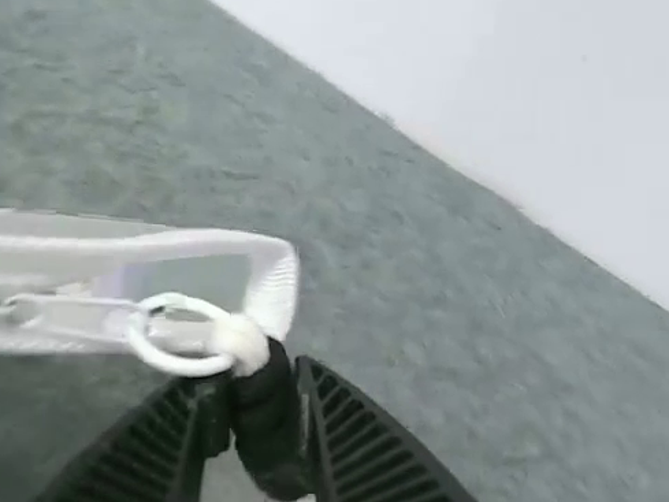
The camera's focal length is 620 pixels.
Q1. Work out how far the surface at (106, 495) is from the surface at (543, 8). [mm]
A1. 466

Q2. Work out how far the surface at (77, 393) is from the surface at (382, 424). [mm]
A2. 213

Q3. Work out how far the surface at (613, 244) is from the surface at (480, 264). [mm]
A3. 150

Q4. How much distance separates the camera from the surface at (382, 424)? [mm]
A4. 107

